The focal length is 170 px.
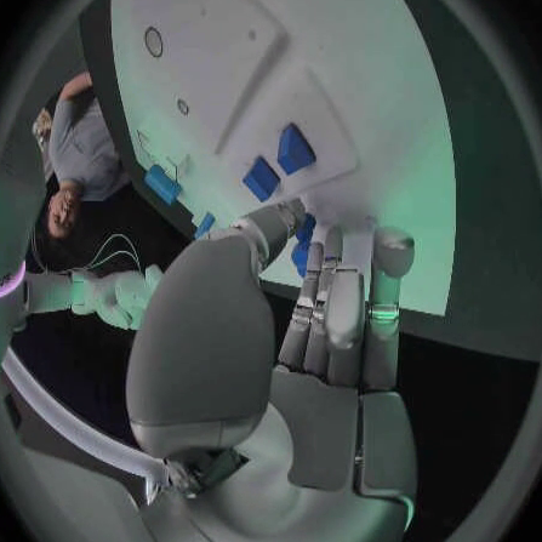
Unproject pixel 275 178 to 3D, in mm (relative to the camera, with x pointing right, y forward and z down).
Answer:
(4, 114, -55)

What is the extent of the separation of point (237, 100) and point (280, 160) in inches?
1.76

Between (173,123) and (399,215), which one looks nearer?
(399,215)

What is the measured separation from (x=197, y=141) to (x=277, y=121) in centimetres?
9.2

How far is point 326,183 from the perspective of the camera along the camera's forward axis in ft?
0.345

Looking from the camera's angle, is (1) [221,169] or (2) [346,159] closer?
(2) [346,159]

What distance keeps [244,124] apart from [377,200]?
0.101 metres

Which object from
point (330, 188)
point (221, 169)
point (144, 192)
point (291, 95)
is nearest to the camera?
point (291, 95)

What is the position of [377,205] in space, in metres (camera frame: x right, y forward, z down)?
(0.072, 0.093, -0.036)

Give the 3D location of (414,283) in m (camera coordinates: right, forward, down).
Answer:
(0.140, 0.124, 0.009)

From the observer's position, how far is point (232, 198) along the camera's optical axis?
18.6 cm

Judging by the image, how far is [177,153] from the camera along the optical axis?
0.496ft

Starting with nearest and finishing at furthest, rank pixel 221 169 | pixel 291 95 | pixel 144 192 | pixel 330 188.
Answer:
pixel 291 95, pixel 330 188, pixel 221 169, pixel 144 192

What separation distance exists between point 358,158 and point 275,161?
55mm

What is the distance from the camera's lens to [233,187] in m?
0.166

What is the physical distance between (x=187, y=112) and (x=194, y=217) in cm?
23.5

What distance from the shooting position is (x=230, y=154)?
0.128 meters

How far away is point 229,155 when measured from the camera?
5.12 inches

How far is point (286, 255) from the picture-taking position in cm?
23.7

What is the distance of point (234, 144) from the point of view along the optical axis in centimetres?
11.8

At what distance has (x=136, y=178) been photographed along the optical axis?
0.425 metres

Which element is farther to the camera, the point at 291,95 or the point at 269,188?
the point at 269,188

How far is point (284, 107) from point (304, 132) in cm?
1.6
